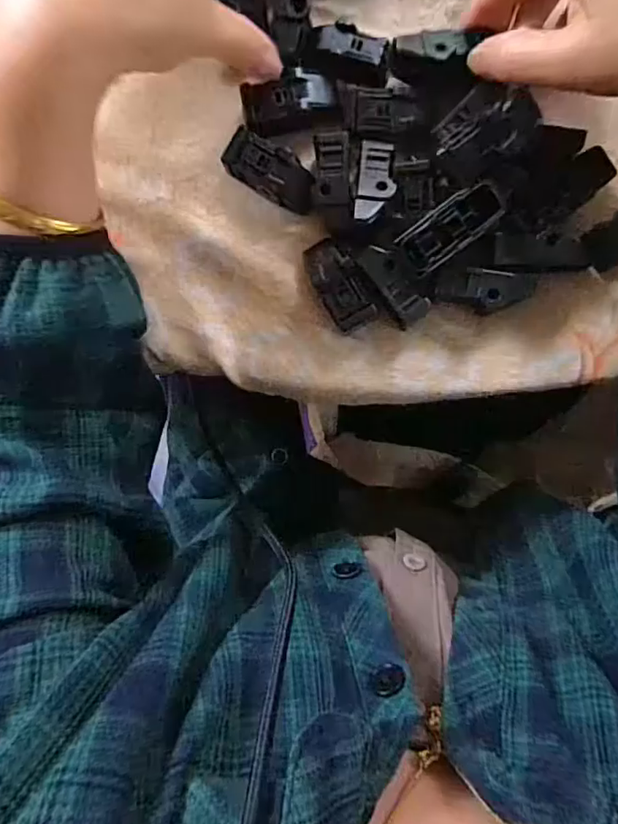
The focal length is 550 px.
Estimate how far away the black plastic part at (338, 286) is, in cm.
28.0
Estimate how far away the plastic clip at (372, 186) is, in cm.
26.1
